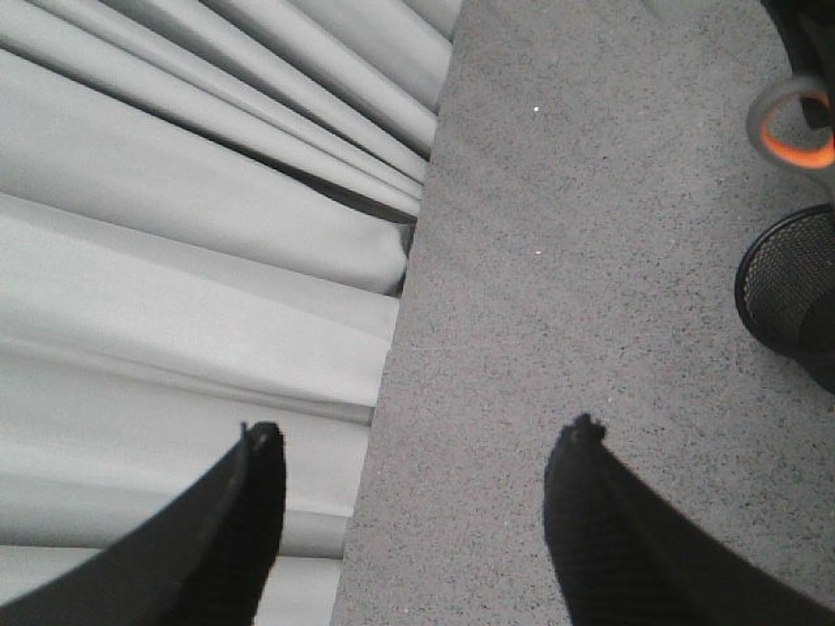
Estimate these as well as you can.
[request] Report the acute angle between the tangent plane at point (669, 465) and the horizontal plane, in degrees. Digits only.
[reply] 0
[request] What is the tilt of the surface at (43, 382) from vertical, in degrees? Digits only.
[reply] 5
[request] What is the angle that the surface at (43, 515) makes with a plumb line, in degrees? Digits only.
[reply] 8
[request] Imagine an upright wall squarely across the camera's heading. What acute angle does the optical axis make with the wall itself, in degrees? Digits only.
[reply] 50
